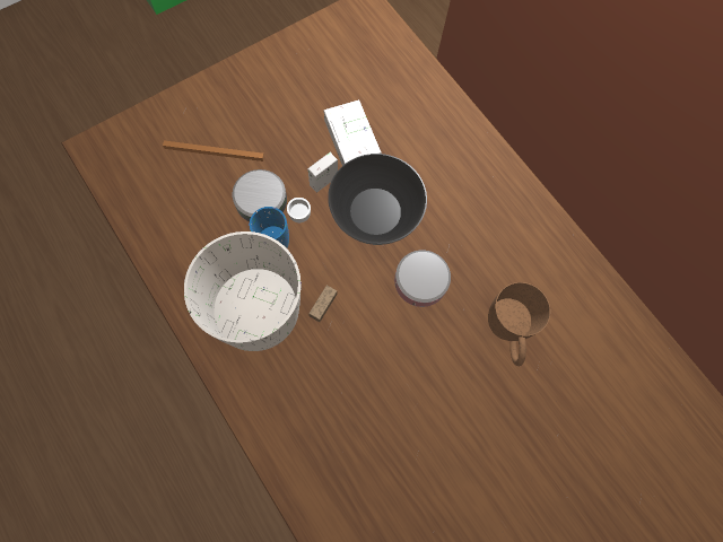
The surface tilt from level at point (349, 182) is 52°.
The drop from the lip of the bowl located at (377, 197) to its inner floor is 0.05 m.
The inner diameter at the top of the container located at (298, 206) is 0.03 m.
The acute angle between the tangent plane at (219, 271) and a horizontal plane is 85°.
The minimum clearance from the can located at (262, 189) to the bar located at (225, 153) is 0.03 m.
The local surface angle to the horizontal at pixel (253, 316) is 0°.
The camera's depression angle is 72°.
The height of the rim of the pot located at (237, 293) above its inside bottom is 0.12 m.
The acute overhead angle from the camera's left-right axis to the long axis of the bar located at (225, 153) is 7°.
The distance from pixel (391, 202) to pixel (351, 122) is 0.15 m.
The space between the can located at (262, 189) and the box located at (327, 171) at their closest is 0.04 m.
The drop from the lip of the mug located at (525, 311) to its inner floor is 0.07 m.
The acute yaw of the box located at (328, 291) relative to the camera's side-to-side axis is 60°.
